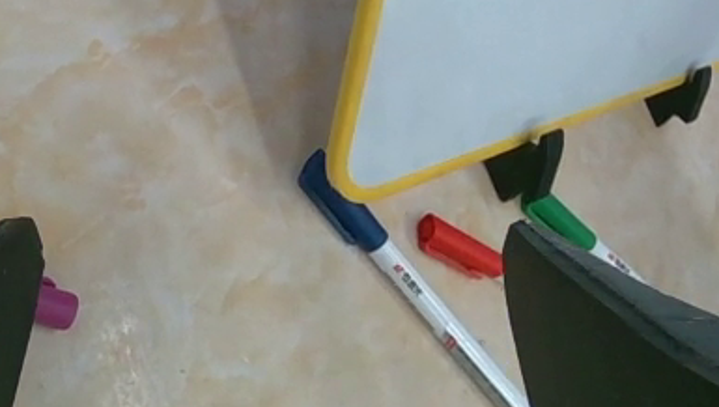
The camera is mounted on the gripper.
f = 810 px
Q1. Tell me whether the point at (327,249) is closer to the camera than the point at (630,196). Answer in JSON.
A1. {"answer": true}

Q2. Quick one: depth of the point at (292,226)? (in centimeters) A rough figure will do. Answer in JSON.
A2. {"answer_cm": 29}

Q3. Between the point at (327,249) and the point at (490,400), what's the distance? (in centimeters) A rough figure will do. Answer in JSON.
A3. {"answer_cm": 9}

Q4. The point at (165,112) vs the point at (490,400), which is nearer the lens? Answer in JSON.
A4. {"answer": "point at (165,112)"}

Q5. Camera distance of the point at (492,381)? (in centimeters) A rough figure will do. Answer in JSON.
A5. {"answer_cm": 32}

